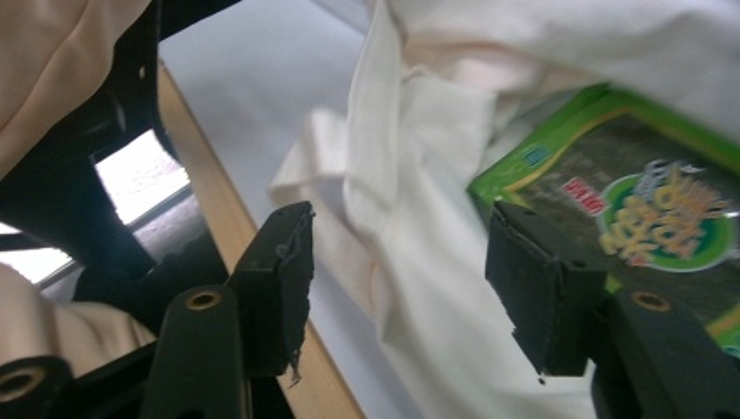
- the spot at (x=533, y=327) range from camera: 8 centimetres
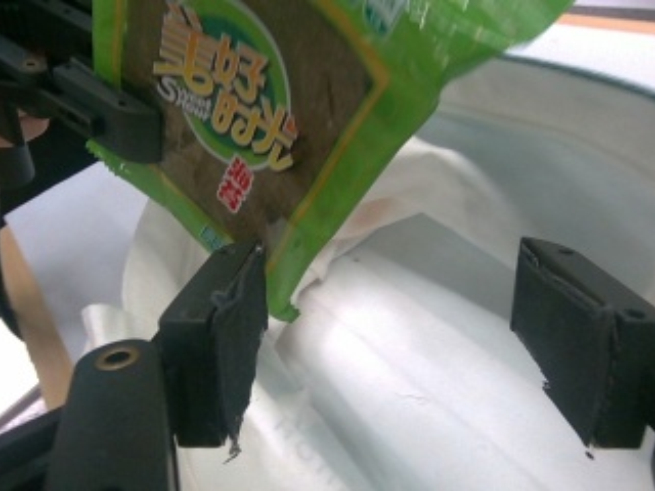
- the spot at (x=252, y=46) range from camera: 12 centimetres
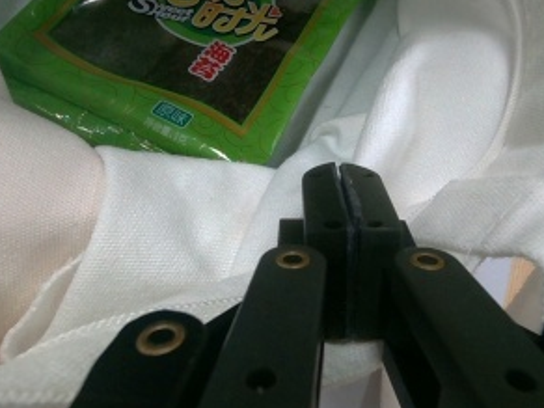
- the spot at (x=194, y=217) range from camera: 10 centimetres
